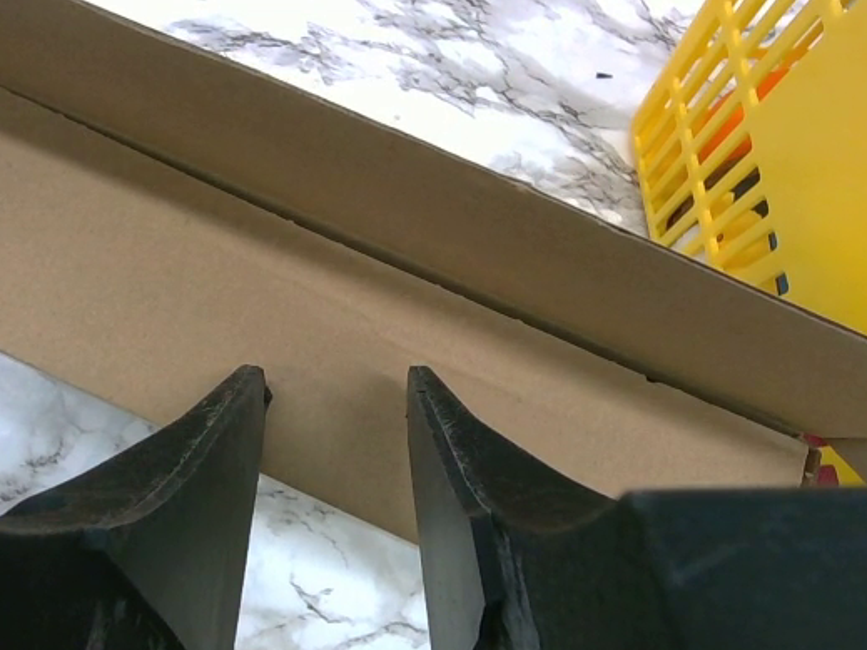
left or right from the fingertips to the yellow basket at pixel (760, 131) - right
side shift to align with the box at pixel (114, 206) - left 5.3 cm
axial distance tip to the yellow basket - 14.2 cm
forward reach from the gripper tips to the box at pixel (114, 206) - 3.9 cm
